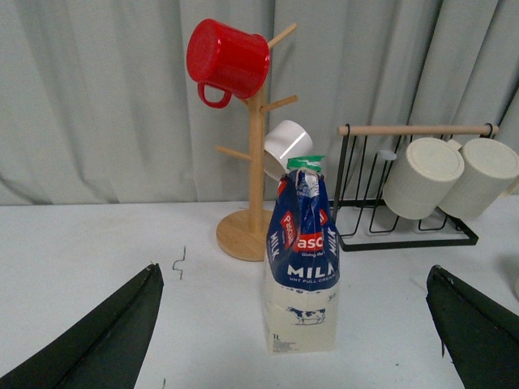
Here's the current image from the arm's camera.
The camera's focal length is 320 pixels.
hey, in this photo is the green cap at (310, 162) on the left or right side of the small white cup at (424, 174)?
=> left
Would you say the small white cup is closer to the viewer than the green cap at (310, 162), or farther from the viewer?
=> farther
